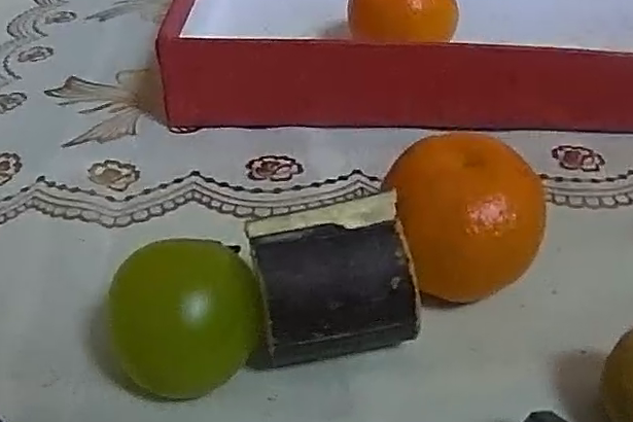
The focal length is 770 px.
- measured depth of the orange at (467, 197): 0.173 metres.
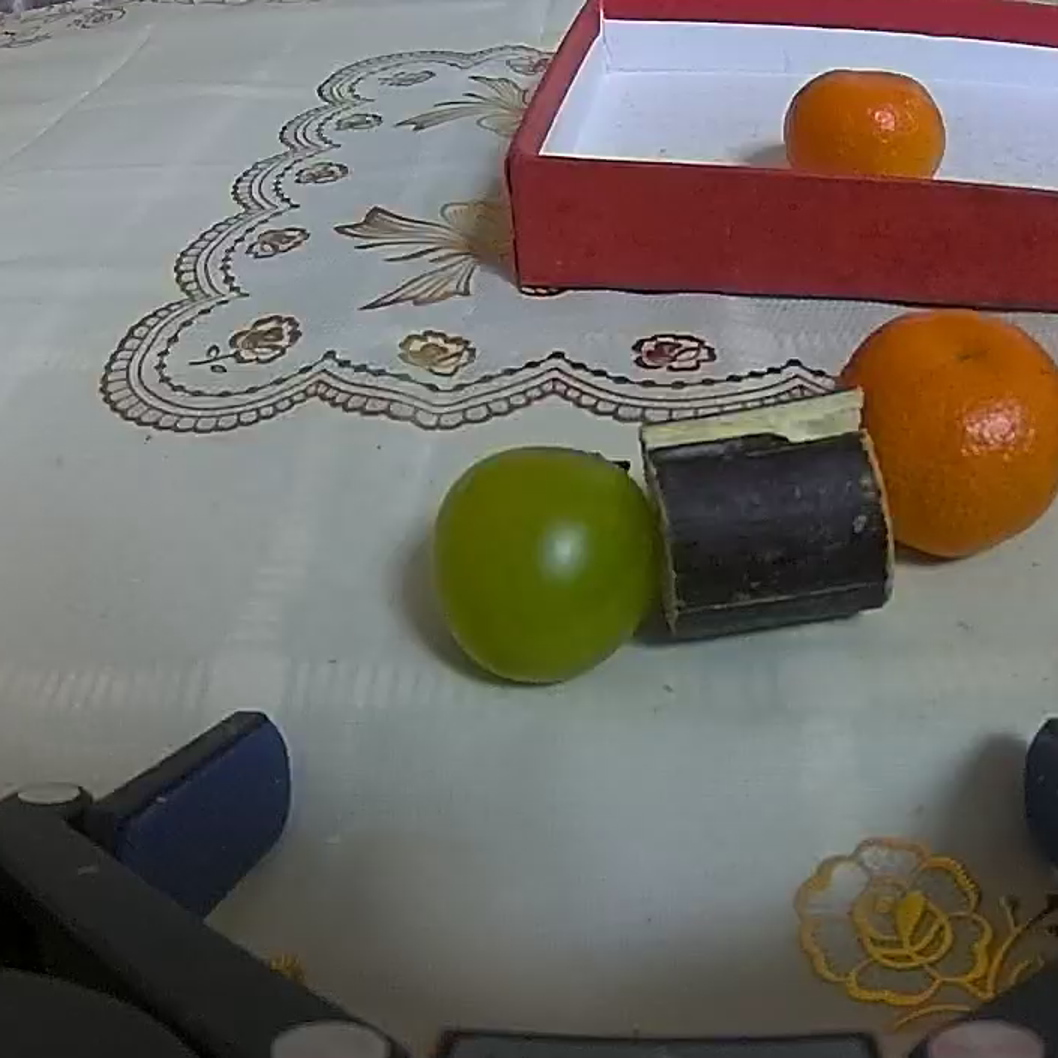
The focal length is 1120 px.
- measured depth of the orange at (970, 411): 0.172 metres.
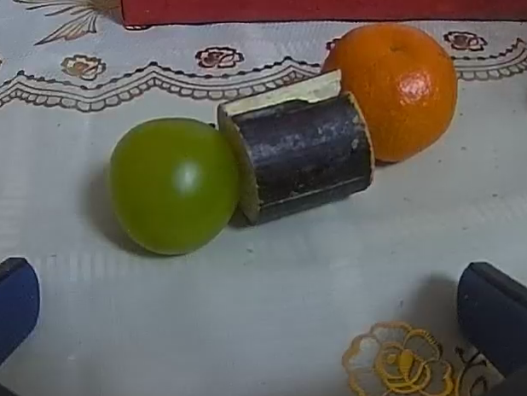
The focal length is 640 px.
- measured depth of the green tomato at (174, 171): 0.147 metres.
